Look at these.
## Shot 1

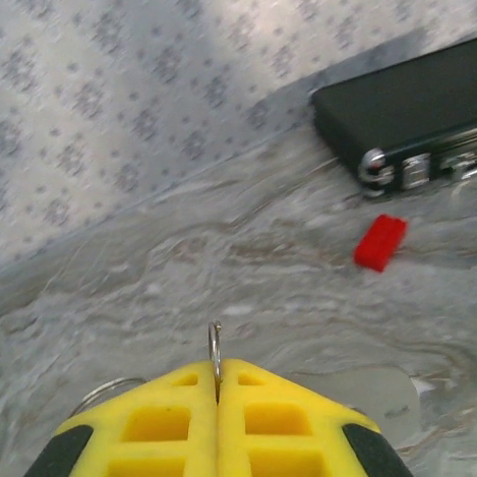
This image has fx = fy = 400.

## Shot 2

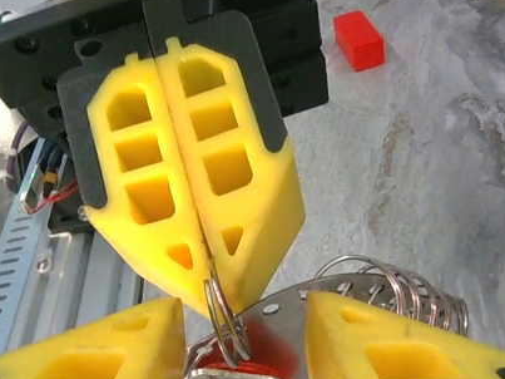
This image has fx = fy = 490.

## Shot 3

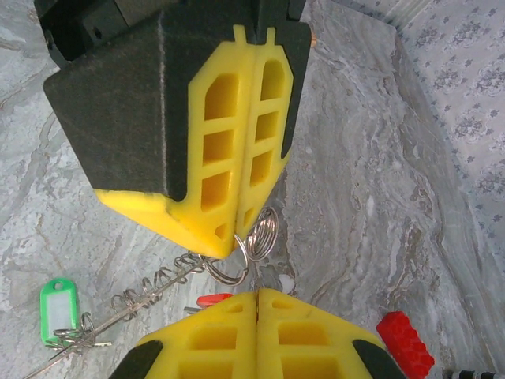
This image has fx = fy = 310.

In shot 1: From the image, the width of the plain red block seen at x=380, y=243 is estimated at 35 mm.
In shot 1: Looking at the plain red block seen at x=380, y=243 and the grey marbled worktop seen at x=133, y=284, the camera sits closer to the plain red block.
